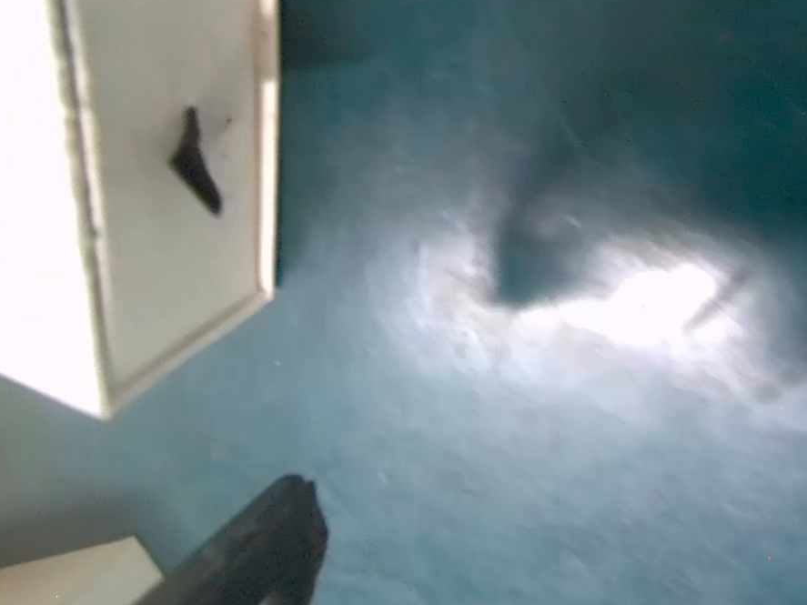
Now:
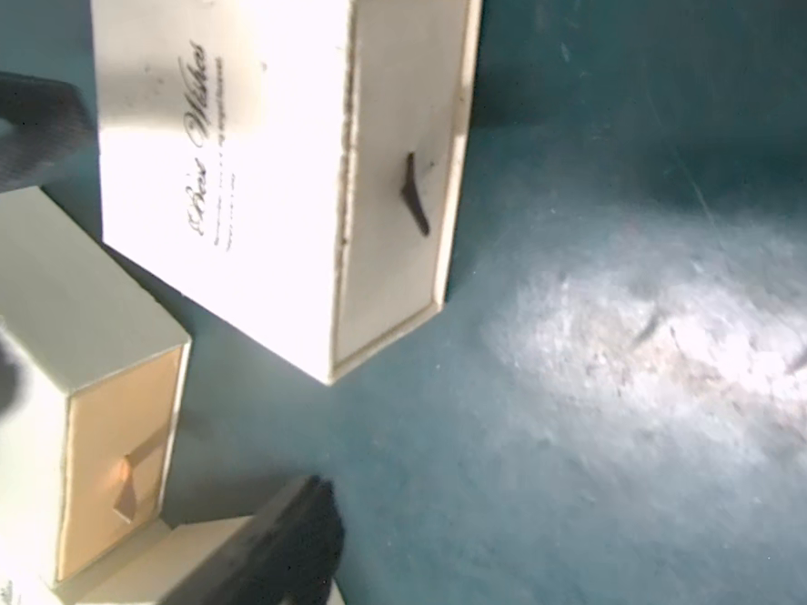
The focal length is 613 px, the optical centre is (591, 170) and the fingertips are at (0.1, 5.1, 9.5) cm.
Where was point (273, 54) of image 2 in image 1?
out of view
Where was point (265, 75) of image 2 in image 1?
out of view
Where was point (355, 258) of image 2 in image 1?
[117, 253]
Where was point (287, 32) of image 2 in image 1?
out of view
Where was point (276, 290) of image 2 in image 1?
[9, 305]
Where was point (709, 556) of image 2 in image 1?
[608, 532]
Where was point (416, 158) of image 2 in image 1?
[201, 114]
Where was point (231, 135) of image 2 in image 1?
out of view
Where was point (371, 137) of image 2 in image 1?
[115, 89]
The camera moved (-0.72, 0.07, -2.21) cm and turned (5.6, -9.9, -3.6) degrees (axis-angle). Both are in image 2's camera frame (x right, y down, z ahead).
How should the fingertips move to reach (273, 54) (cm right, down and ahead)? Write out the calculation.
In image 1: out of view, so can't triangulate
Depth ~ 11.5 cm
Right of the camera ~ -6.0 cm
Down from the camera ~ -2.0 cm
From the fingertips = (right, down, depth) - fingertips = (-6.0, -2.0, 11.5) - (0.1, 5.1, 9.5) = (-6.1, -7.1, 2.0) cm
Between the fingers? no
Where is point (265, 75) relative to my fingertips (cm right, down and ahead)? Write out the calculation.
In image 1: out of view, so can't triangulate
Depth ~ 11.7 cm
Right of the camera = (x - centre x) * depth / focal length = (265 - 591) * 11.7 / 613 = -6.2 cm
Down from the camera = (y - centre y) * depth / focal length = (75 - 170) * 11.7 / 613 = -1.8 cm
From the fingertips = (right, down, depth) - fingertips = (-6.2, -1.8, 11.7) - (0.1, 5.1, 9.5) = (-6.3, -6.9, 2.2) cm
Between the fingers? no
